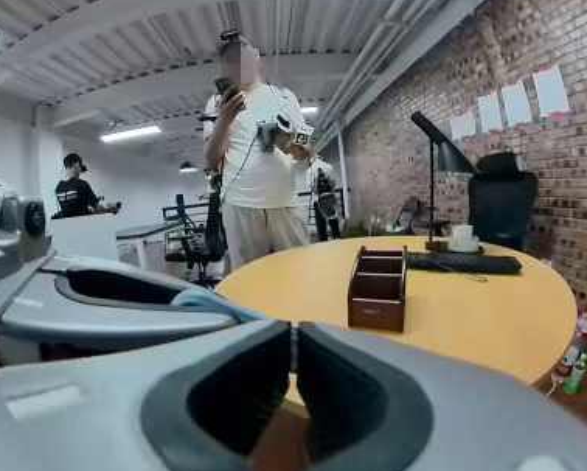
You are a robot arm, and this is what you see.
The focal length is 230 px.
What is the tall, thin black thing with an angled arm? A desk lamp
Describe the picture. A gripper faces a round table holding an organizer, a keyboard, a cup and a lamp, while a person in a white shirt stands behind it looking at a phone.
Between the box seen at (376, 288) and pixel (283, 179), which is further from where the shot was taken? Pixel (283, 179)
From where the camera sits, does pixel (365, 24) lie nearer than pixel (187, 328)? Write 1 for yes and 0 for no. 0
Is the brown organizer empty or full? The brown organizer looks empty.
